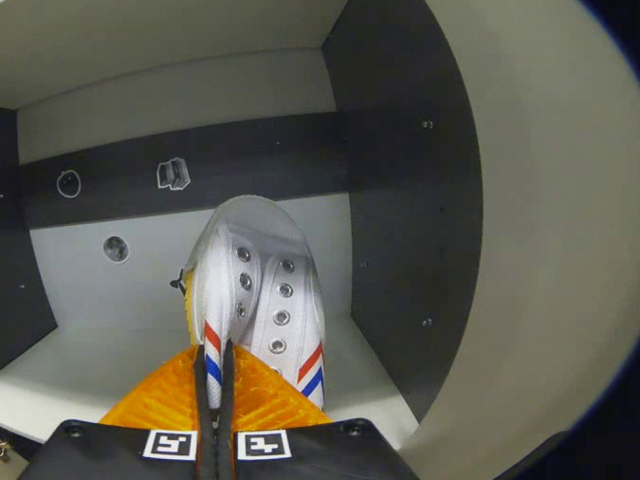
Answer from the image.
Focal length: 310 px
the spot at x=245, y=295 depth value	6 inches.
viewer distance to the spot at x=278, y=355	6 inches.
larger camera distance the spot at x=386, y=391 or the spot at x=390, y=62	The spot at x=386, y=391.
